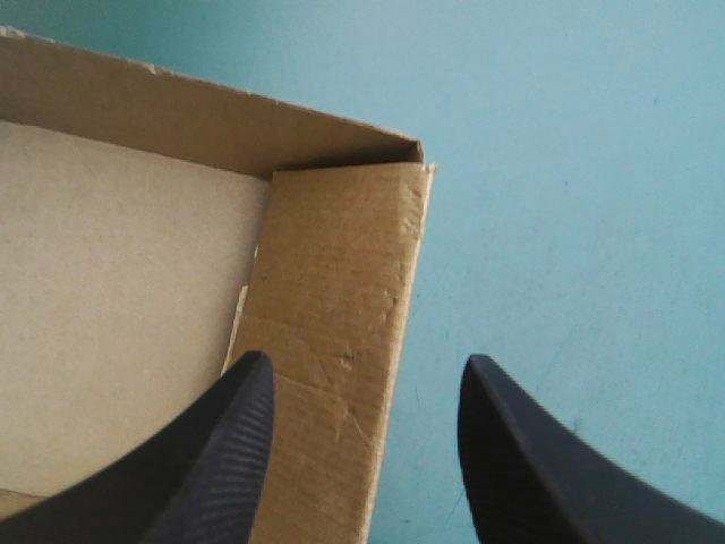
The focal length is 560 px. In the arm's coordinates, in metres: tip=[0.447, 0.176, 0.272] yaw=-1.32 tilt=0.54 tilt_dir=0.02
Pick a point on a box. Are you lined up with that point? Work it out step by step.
Box: pixel (193, 223)
Going straight down, the gripper lands at: (314, 359)
Offset right in the picture ≈ -0.065 m
Offset up in the picture ≈ 0.068 m
Picture right, in the arm's axes = (cos(yaw), sin(yaw)) = (cos(-1.32), sin(-1.32)) = (0.248, -0.969)
Picture up, in the arm's axes = (-sin(yaw), cos(yaw)) = (0.969, 0.248)
Move = offset right * picture right + offset up * picture up = -0.065 * (0.248, -0.969) + 0.068 * (0.969, 0.248) = (0.050, 0.080) m
Target = tip + move = (0.447, 0.176) + (0.050, 0.080) = (0.497, 0.256) m
Distance to move = sqrt(0.050^2 + 0.080^2) = 0.094 m
Lined up (within 0.02 m)? 0.094 >= 0.02, so no
